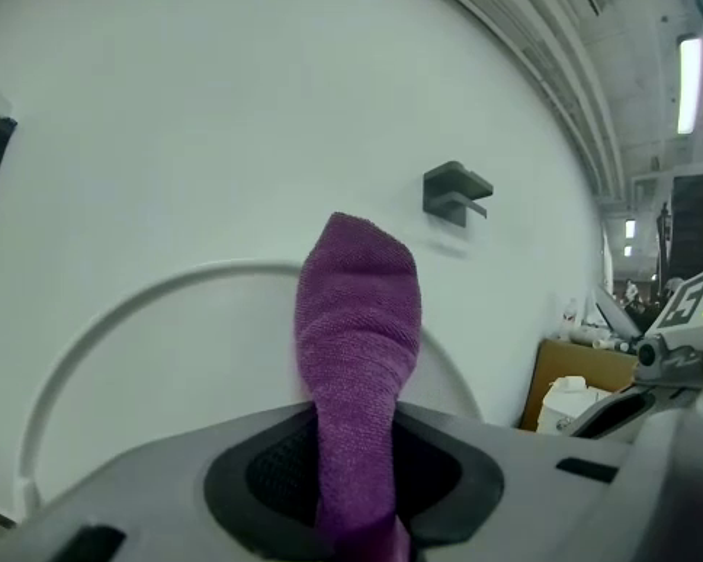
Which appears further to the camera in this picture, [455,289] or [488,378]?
[488,378]

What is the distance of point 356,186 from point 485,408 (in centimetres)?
84.1

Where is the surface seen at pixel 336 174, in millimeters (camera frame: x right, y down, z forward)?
(-29, -204, 402)

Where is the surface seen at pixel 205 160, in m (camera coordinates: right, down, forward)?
(-0.236, -0.201, 0.298)

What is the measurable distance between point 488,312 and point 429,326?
0.28 metres

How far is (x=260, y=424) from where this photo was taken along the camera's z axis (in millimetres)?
73

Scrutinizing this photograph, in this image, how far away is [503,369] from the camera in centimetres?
69.7

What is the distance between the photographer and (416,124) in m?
0.50

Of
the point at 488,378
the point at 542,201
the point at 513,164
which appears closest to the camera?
the point at 488,378

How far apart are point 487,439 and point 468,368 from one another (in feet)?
2.11

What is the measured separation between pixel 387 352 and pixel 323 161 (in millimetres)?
396

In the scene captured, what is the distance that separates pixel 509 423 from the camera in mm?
776

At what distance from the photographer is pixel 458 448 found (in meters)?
0.06

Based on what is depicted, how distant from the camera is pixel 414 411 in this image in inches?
3.65

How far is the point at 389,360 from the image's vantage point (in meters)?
0.10

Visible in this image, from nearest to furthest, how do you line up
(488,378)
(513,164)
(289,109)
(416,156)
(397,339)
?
(397,339) < (289,109) < (416,156) < (488,378) < (513,164)

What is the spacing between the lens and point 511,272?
0.70 m

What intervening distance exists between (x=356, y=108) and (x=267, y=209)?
31.6cm

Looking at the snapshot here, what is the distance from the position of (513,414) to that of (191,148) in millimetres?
1413

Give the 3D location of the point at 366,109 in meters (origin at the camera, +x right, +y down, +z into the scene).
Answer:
(0.036, -0.392, 0.436)

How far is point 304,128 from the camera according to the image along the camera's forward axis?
1.227 ft

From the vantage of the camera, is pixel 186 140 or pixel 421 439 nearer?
pixel 421 439

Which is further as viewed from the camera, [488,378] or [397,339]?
[488,378]
